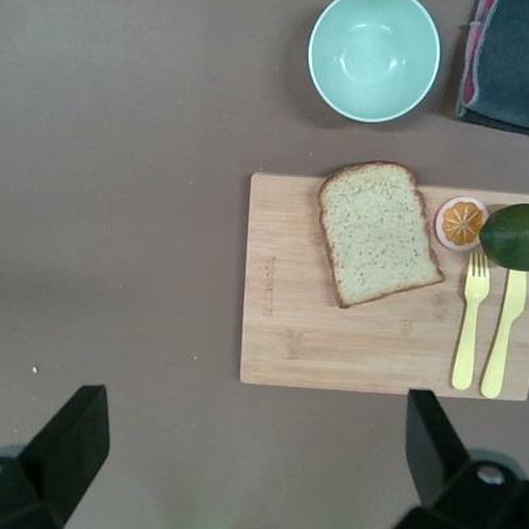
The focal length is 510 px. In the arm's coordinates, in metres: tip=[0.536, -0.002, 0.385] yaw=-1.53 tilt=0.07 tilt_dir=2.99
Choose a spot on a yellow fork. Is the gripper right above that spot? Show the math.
Yellow fork: at (471, 319)
Where the gripper would land: (286, 208)
Offset right in the picture ≈ 0.201 m
Offset up in the picture ≈ -0.124 m
Picture right, in the arm's axes = (cos(yaw), sin(yaw)) = (cos(-1.53), sin(-1.53)) = (0.041, -0.999)
Picture up, in the arm's axes = (-sin(yaw), cos(yaw)) = (0.999, 0.041)
Move = offset right * picture right + offset up * picture up = 0.201 * (0.041, -0.999) + (-0.124) * (0.999, 0.041) = (-0.116, -0.206) m
Goal = tip + move = (0.536, -0.002) + (-0.116, -0.206) = (0.420, -0.208) m
Distance to move = sqrt((-0.116)^2 + (-0.206)^2) = 0.236 m
Lined up (within 0.02 m)? 0.236 >= 0.02, so no
